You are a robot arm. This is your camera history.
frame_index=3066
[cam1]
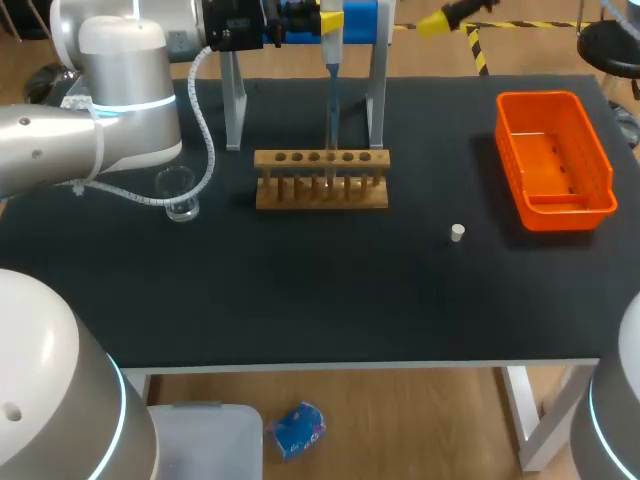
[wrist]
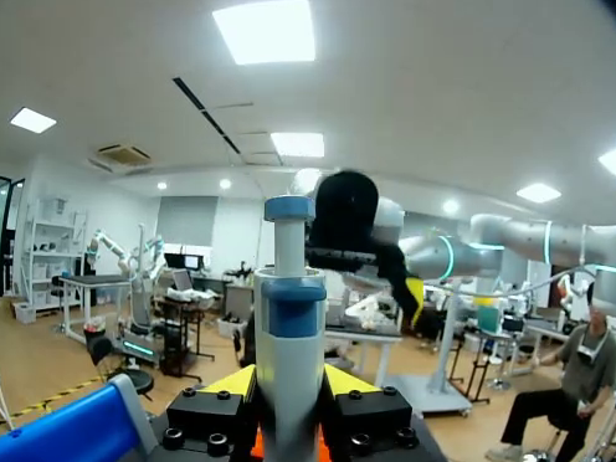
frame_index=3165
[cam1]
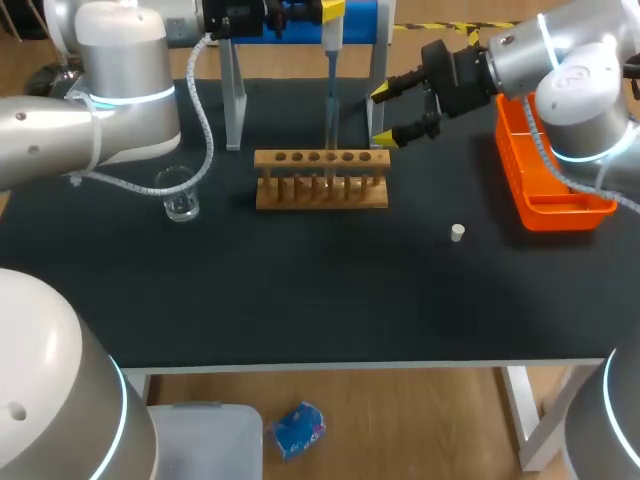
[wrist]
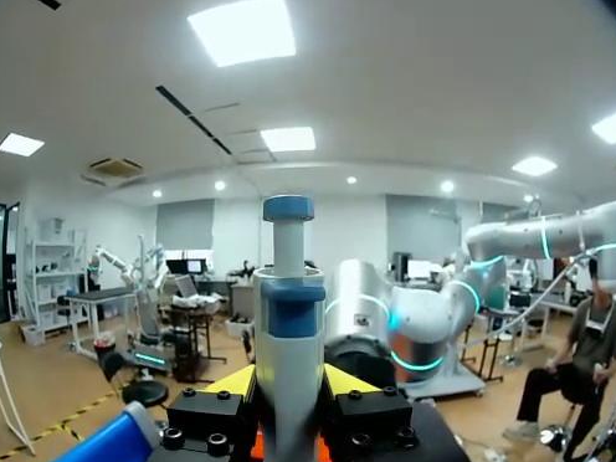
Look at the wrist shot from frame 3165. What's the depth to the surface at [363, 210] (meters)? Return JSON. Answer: {"answer_m": 5.44}
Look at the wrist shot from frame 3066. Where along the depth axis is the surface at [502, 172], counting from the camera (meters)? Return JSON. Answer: {"answer_m": 2.78}
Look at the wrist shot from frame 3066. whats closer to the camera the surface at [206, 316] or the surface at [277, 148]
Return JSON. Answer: {"answer": "surface at [277, 148]"}
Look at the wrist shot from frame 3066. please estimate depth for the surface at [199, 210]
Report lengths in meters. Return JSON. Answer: {"answer_m": 5.54}
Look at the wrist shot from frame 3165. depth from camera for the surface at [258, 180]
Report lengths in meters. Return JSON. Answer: {"answer_m": 4.58}
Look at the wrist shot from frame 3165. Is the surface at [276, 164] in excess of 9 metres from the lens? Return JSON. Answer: {"answer": false}
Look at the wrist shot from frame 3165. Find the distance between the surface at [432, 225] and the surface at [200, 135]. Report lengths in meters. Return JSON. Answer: {"answer_m": 4.80}
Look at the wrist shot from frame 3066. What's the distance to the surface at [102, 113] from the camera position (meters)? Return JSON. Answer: {"answer_m": 2.02}
